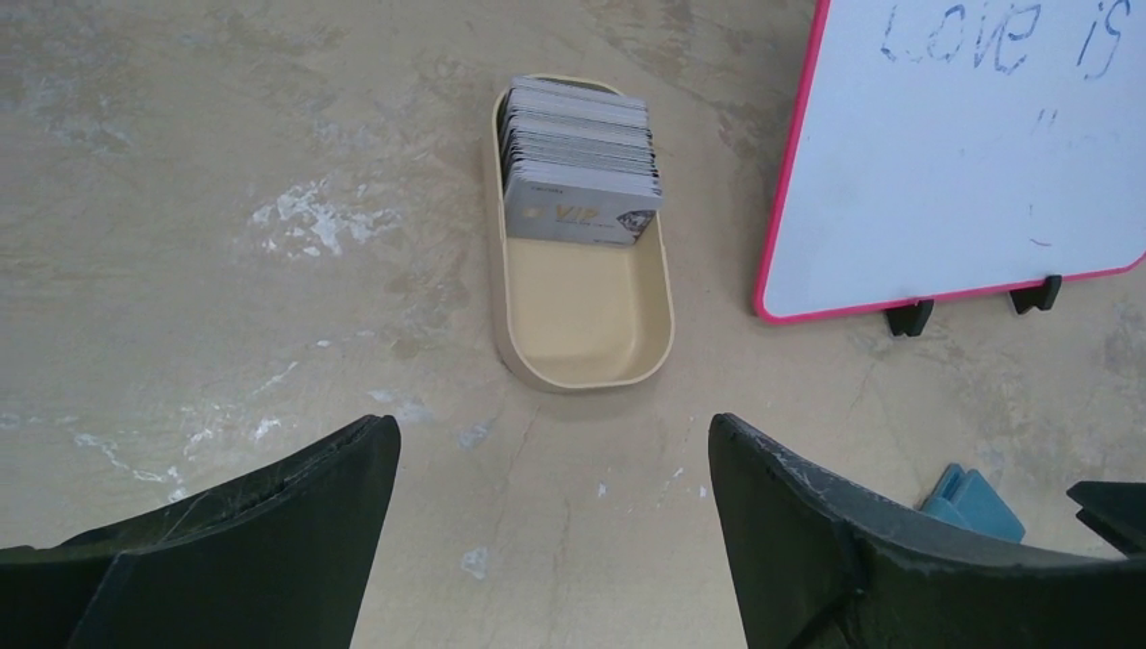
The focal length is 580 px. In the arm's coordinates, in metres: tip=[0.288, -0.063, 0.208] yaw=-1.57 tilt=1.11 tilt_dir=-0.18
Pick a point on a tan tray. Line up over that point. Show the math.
Tan tray: pixel (583, 300)
Going straight down, the gripper lands at: (449, 453)
Offset right in the image ≈ 0.078 m
Offset up in the image ≈ 0.098 m
Image right, in the arm's axes = (cos(yaw), sin(yaw)) = (cos(-1.57), sin(-1.57)) = (0.001, -1.000)
Image up, in the arm's axes = (-sin(yaw), cos(yaw)) = (1.000, 0.001)
Move = offset right · image right + offset up · image up = 0.078 · (0.001, -1.000) + 0.098 · (1.000, 0.001) = (0.098, -0.078) m
New position = tip + move = (0.288, -0.063) + (0.098, -0.078) = (0.386, -0.141) m
Length of the move = √(0.098² + (-0.078)²) = 0.125 m
Lined up to begin with (within 0.02 m)? 0.125 ≥ 0.02, so no
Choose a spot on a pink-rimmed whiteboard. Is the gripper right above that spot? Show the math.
Pink-rimmed whiteboard: pixel (961, 189)
Going straight down, the gripper lands at: (449, 453)
Offset right in the image ≈ 0.330 m
Offset up in the image ≈ 0.183 m
Image right, in the arm's axes = (cos(yaw), sin(yaw)) = (cos(-1.57), sin(-1.57)) = (0.001, -1.000)
Image up, in the arm's axes = (-sin(yaw), cos(yaw)) = (1.000, 0.001)
Move = offset right · image right + offset up · image up = 0.330 · (0.001, -1.000) + 0.183 · (1.000, 0.001) = (0.183, -0.330) m
New position = tip + move = (0.288, -0.063) + (0.183, -0.330) = (0.471, -0.393) m
Length of the move = √(0.183² + (-0.330)²) = 0.377 m
Lined up (within 0.02 m)? 0.377 ≥ 0.02, so no
